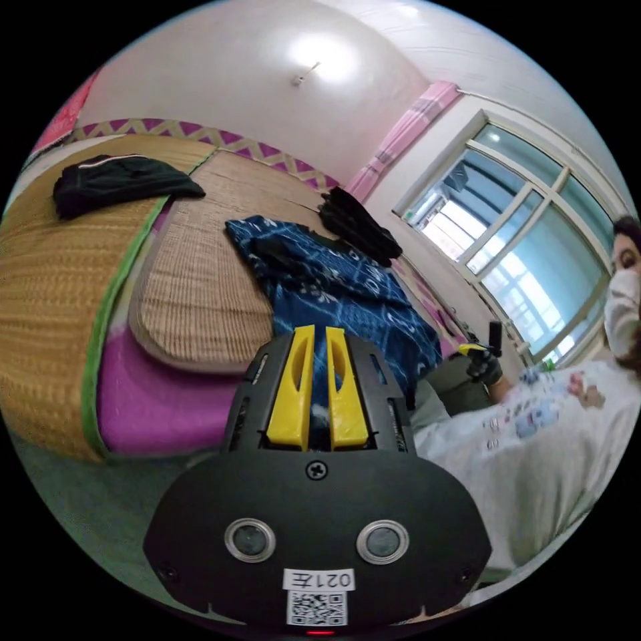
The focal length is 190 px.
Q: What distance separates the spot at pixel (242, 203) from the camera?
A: roughly 546 millimeters
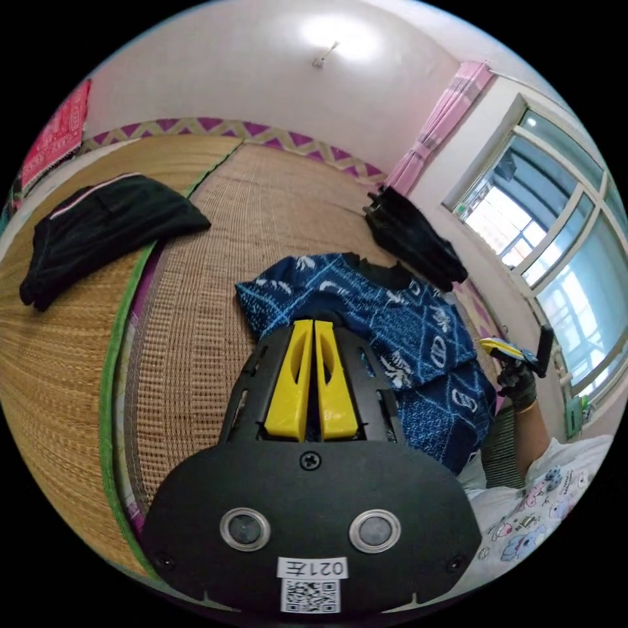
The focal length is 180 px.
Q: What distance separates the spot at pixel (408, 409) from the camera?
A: roughly 289 millimeters
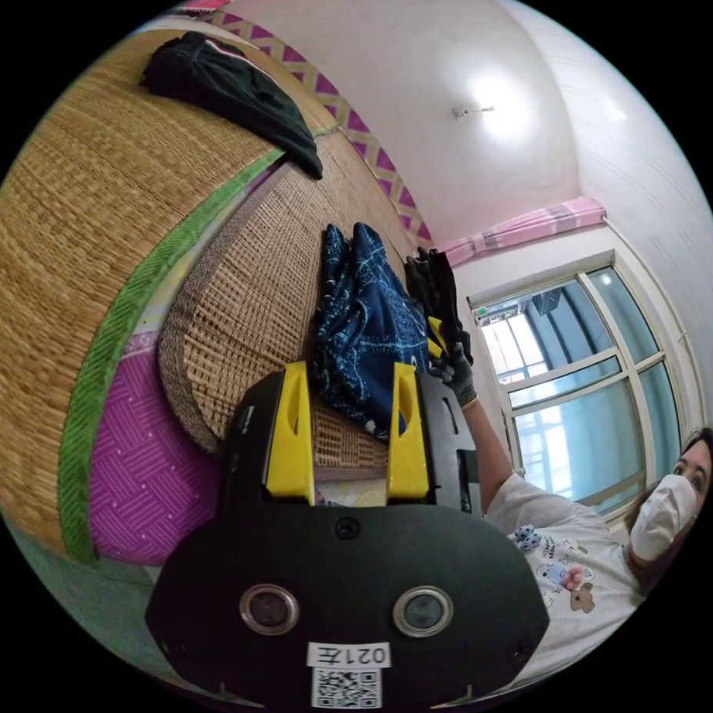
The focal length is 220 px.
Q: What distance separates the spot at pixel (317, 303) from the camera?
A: roughly 296 millimeters
